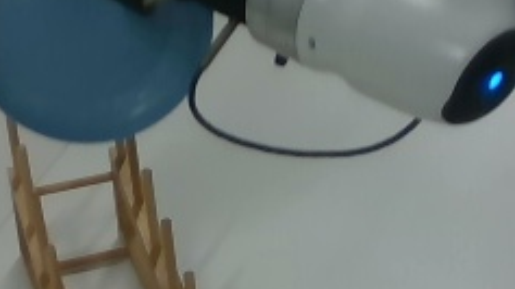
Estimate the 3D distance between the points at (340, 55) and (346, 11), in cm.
2.8
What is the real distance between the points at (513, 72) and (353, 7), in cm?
10.9
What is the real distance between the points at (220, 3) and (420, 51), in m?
0.17
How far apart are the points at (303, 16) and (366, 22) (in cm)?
4.9
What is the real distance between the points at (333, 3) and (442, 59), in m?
0.09
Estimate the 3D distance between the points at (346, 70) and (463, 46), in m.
0.09
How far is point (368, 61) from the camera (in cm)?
83.9
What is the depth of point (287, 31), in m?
0.88
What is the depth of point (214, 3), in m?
0.93
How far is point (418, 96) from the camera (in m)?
0.83
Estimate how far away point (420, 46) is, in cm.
81.4
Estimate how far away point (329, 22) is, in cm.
85.6
